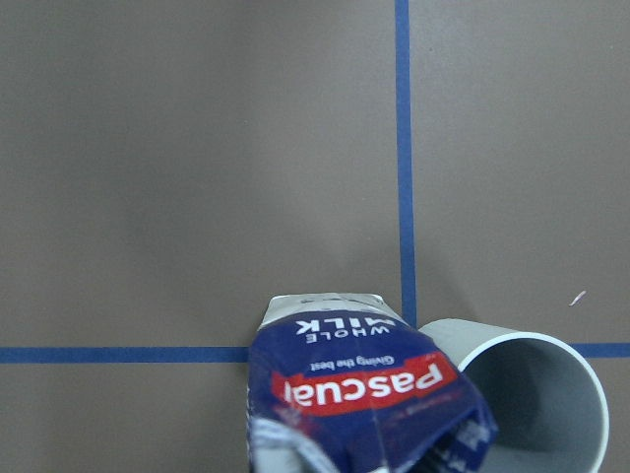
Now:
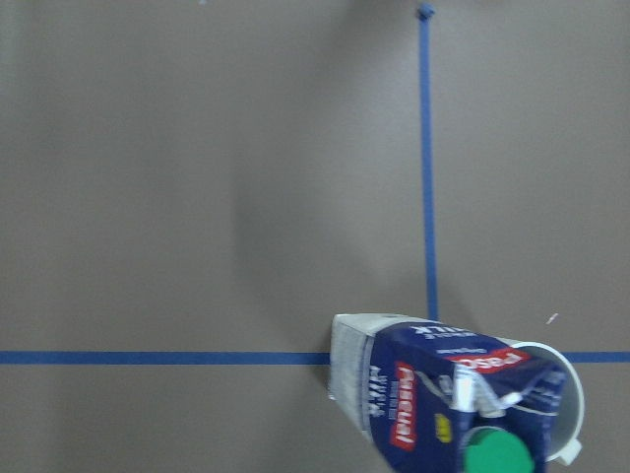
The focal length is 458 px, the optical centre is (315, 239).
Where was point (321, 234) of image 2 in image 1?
[254, 191]
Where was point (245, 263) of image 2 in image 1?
[153, 232]
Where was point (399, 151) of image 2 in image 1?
[359, 79]
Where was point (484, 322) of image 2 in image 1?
[480, 303]
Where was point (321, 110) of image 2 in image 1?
[252, 29]
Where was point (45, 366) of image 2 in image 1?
out of view
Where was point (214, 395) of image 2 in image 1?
[114, 402]
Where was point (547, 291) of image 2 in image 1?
[570, 261]
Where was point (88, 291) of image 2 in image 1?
out of view
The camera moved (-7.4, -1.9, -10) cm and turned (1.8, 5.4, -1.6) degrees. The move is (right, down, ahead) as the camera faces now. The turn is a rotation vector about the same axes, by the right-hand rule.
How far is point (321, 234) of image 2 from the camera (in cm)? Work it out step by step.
In image 1: (254, 191)
Lens distortion: small
With the camera's turn undone = (254, 191) rotated by (-1.8, -5.4, 1.6) degrees = (211, 203)
Parallax in x = 211 - 321 = -110 px
Pixels from centre = 211 - 315 = -104 px
Depth = (focal length × move right - pixels from centre × move ahead) / parallax = (458 × (-7.4) - (-104) × (-10)) / (-110) = (-3389.2 - 1040) / (-110) = -4429.2 / (-110) = 40.3 cm
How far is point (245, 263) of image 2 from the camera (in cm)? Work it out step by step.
In image 1: (153, 232)
Lens distortion: small
With the camera's turn undone = (153, 232) rotated by (-1.8, -5.4, 1.6) degrees = (103, 241)
Parallax in x = 103 - 245 = -142 px
Pixels from centre = 103 - 315 = -212 px
Depth = (focal length × move right - pixels from centre × move ahead) / parallax = (458 × (-7.4) - (-212) × (-10)) / (-142) = (-3389.2 - 2120) / (-142) = -5509.2 / (-142) = 38.8 cm
